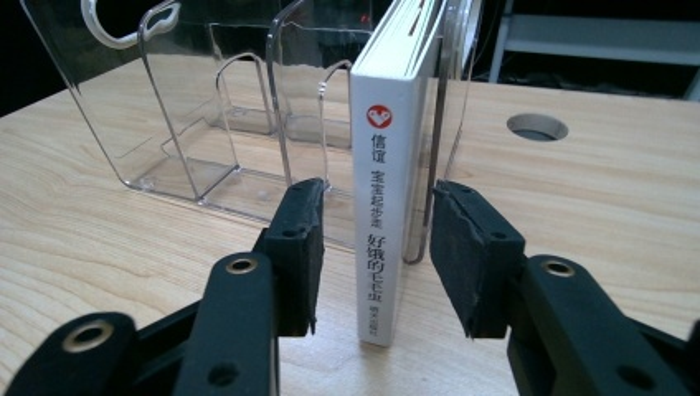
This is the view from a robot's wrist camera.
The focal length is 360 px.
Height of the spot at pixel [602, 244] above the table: 0.00 m
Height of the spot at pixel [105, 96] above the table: 0.07 m
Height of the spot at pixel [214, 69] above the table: 0.08 m
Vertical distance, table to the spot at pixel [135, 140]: 0.03 m
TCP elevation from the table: 0.09 m
